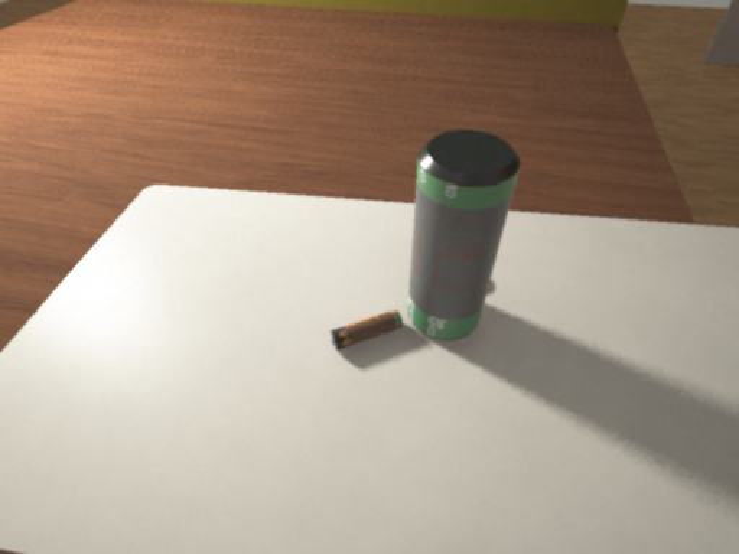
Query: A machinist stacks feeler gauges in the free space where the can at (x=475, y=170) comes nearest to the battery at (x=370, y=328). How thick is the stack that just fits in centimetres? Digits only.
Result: 0.8
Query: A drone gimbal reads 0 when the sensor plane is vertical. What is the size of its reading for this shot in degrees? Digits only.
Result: 45
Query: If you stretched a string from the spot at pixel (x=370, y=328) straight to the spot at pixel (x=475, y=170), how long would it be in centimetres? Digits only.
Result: 13.2
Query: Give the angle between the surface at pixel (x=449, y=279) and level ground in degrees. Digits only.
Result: 90
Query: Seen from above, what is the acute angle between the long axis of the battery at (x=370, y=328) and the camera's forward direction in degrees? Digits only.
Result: 68
